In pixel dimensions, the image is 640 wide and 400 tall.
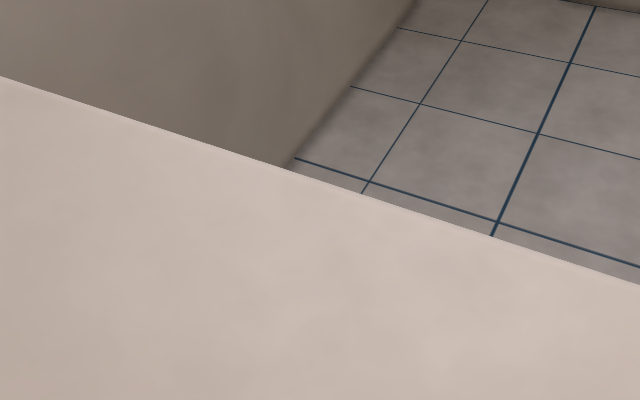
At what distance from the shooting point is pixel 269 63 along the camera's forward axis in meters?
1.257

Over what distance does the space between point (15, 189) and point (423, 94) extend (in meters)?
1.370

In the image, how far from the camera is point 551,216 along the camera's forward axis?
1287 mm

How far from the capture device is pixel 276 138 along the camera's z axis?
137.9 centimetres

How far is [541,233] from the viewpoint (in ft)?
4.135

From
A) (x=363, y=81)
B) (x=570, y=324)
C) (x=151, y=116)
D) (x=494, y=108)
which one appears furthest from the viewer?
(x=363, y=81)

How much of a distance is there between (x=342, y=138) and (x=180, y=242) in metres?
1.244

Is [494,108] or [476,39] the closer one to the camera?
[494,108]

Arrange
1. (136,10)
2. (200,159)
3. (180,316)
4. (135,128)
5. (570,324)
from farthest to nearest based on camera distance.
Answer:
(136,10)
(135,128)
(200,159)
(180,316)
(570,324)

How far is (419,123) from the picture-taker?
4.999 ft

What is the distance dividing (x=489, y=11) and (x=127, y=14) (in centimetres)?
126.0

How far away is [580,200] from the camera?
1308 millimetres

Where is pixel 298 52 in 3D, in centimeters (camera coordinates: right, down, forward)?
(-4.7, -32.4, 134.9)

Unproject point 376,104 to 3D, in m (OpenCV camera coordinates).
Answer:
(0.146, -0.247, 1.590)

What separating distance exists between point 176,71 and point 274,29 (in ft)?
0.976

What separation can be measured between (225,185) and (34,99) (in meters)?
0.155

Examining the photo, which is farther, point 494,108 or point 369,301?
point 494,108

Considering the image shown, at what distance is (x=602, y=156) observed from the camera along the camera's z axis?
1.387 m

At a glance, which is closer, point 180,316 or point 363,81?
point 180,316

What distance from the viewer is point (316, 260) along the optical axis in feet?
0.900

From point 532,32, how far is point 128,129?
1.613 meters

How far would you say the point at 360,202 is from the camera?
0.295 metres

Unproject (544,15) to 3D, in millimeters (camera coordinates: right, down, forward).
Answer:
(652, -536, 1783)
